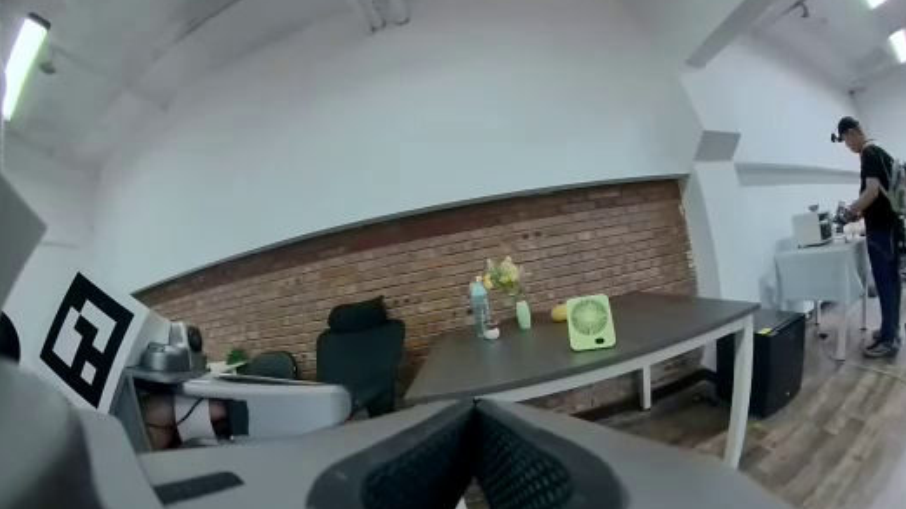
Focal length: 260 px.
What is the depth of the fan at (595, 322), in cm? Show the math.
True size ≈ 13.7 cm
Endpoints: (568, 326), (613, 320)
Size in pixels = √((613 - 568)² + (326 - 320)²) = 45 px
Distance = focal length × true size / size in pixels = 260 × 13.7 / 45 = 79.2 cm
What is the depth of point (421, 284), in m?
1.424
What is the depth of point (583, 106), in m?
1.335
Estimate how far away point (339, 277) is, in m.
1.404
